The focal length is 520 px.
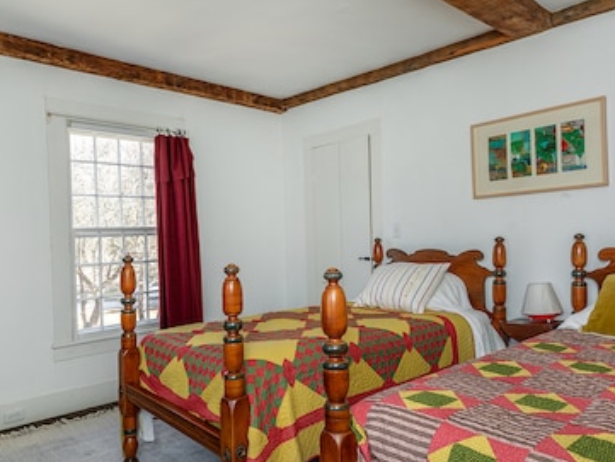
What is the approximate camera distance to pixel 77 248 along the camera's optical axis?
12.7 ft

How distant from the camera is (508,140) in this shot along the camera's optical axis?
11.8 ft

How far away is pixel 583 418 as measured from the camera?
1.52m

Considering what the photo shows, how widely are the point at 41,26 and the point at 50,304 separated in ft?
6.12

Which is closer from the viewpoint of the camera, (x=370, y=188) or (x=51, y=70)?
(x=51, y=70)

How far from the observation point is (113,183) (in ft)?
13.5

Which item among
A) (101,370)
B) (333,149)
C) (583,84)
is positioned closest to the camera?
(583,84)

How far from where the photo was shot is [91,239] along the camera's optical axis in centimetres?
395

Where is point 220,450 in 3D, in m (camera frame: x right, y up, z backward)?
(-0.35, -0.89, -2.09)

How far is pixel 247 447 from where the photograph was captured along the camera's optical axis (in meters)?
2.05

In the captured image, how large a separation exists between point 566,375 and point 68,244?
3270mm

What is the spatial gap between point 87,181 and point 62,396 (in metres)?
1.58

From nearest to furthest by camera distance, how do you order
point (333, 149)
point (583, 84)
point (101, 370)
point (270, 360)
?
point (270, 360) < point (583, 84) < point (101, 370) < point (333, 149)

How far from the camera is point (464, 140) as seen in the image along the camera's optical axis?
12.6 ft

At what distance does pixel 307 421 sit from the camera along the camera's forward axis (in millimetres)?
2255

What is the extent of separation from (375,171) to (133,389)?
263 centimetres

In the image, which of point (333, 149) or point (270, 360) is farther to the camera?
point (333, 149)

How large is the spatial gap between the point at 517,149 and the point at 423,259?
3.41 ft

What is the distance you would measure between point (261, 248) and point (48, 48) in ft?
8.05

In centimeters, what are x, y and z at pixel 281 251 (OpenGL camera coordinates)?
(-26, -21, -522)

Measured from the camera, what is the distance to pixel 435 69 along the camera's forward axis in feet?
13.2

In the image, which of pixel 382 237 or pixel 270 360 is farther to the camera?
pixel 382 237

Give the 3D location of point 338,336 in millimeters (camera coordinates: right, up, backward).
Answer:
(100, -349, -1719)
